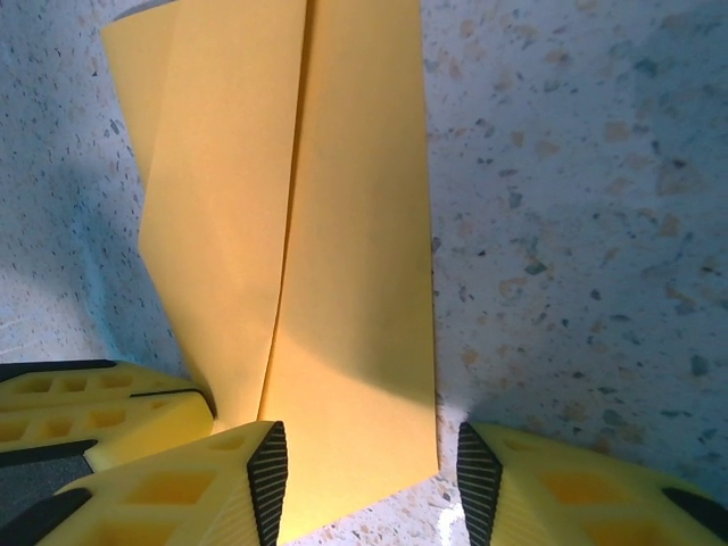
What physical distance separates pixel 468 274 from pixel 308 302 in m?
0.042

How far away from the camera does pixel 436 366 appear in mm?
91

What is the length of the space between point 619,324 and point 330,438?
79 millimetres

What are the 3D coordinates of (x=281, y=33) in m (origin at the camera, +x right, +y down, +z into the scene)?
(-0.017, -0.048, 0.087)

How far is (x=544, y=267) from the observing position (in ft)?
0.237

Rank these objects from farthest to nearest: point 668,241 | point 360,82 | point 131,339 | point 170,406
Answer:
point 131,339 → point 170,406 → point 360,82 → point 668,241

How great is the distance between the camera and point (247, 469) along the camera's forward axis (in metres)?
0.068

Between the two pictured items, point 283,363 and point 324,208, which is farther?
point 283,363

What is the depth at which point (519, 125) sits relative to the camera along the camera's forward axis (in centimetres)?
6.8

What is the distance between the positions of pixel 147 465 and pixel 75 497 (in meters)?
0.010

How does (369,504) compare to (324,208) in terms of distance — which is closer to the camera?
(324,208)

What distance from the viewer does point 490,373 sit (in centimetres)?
8.4

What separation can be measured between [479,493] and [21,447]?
112 mm

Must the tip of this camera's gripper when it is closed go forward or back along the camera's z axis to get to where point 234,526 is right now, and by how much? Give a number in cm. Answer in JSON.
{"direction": "back", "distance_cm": 3.1}

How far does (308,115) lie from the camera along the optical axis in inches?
3.55

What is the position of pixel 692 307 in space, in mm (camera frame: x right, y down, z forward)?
(46, 4, 62)

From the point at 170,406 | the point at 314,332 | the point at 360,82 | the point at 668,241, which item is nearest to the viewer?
the point at 668,241

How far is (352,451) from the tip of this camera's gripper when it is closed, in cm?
2.5

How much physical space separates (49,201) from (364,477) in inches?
6.61

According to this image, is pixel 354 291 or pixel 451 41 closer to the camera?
pixel 451 41

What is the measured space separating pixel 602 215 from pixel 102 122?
0.471ft

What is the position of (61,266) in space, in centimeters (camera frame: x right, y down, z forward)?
(-13.5, -0.5, 19.6)

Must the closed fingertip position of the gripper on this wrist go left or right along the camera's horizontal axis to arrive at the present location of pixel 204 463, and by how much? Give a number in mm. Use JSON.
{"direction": "left", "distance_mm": 27}

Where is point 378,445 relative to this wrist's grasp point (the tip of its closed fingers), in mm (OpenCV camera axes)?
(2, 7, 16)

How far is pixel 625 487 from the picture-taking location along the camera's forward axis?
62mm

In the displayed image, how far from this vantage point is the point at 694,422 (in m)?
0.066

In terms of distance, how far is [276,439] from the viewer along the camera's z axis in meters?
0.085
